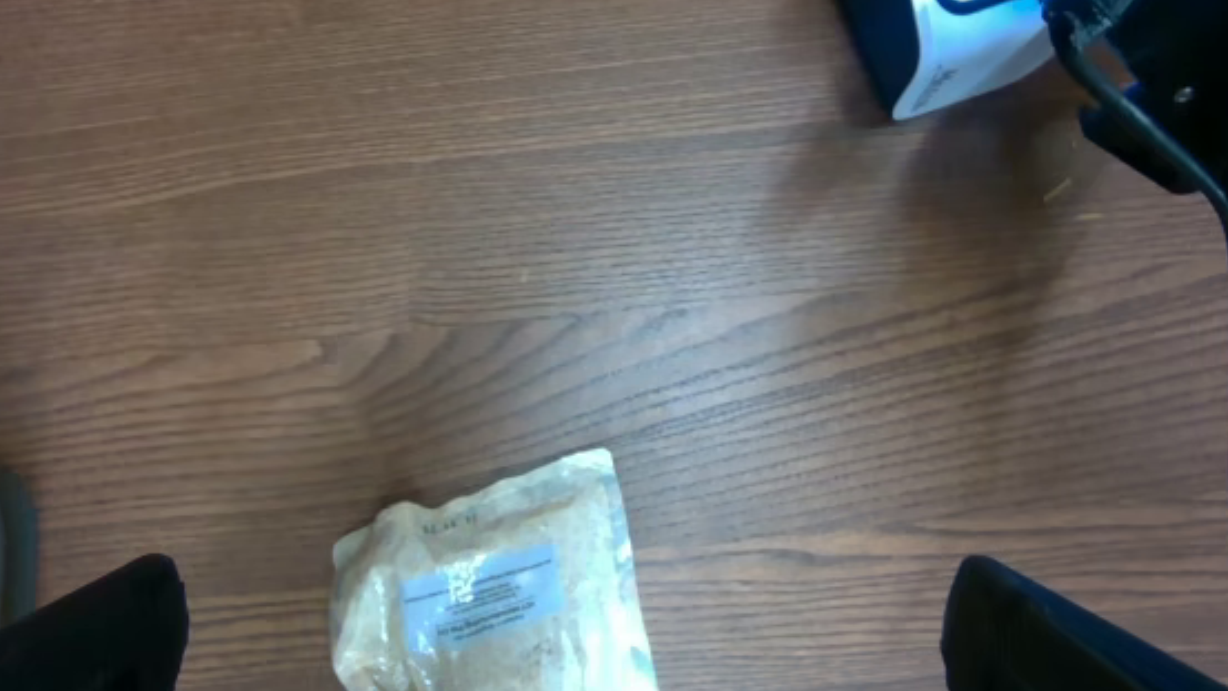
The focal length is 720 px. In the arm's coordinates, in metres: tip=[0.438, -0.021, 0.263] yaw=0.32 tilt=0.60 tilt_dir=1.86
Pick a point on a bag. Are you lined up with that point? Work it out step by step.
Bag: at (489, 625)
Going straight down, the gripper lands at: (542, 488)
Error right in the picture ≈ -0.023 m
Error up in the picture ≈ -0.060 m
Picture right, in the arm's axes = (cos(yaw), sin(yaw)) = (cos(0.32), sin(0.32)) = (0.949, 0.315)
Picture up, in the arm's axes = (-sin(yaw), cos(yaw)) = (-0.315, 0.949)
Move = error right * picture right + error up * picture up = -0.023 * (0.949, 0.315) + (-0.060) * (-0.315, 0.949) = (-0.003, -0.064) m
New position = tip + move = (0.438, -0.021) + (-0.003, -0.064) = (0.435, -0.085) m
Distance to move = sqrt((-0.003)^2 + (-0.064)^2) = 0.064 m
Lined up (within 0.02 m)? 0.064 >= 0.02, so no
